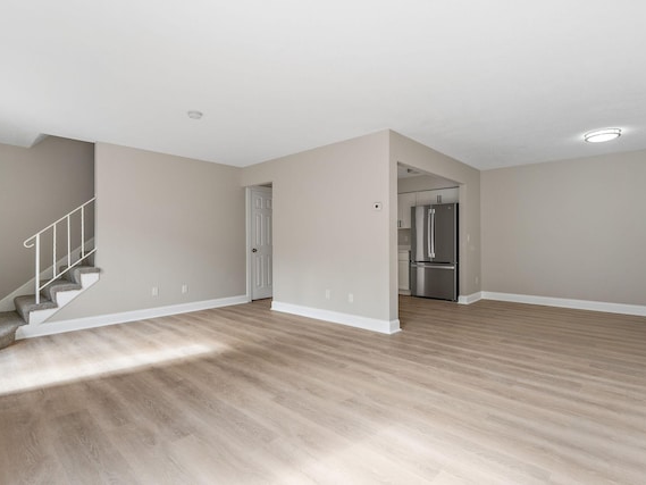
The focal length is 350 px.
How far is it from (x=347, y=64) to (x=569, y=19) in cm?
150

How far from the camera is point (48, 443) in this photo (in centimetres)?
205

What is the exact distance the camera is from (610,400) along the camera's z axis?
95.2 inches

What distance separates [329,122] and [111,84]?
2162 mm

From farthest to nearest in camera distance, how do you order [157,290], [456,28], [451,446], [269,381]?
[157,290], [269,381], [456,28], [451,446]

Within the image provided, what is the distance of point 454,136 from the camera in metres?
4.63

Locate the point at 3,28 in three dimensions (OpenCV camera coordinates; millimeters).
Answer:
(-2089, -1401, 2359)

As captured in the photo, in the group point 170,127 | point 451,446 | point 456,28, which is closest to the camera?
point 451,446

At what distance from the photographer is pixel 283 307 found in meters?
5.71

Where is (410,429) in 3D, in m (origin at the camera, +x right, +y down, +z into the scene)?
(0.54, 1.14, 2.10)

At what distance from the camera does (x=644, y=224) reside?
514cm

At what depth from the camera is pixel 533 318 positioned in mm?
5030

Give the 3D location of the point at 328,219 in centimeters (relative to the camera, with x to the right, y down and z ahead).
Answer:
(9, -33, 505)

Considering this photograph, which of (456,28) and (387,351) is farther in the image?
(387,351)

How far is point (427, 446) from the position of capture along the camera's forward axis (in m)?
1.92

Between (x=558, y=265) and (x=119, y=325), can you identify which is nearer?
(x=119, y=325)

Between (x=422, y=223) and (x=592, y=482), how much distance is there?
18.1ft

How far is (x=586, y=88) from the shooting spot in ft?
10.2

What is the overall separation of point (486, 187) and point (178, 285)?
5.93m

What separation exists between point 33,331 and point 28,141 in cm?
268

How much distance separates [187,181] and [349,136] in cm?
287

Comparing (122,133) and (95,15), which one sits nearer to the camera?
(95,15)

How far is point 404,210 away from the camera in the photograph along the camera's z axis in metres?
7.49
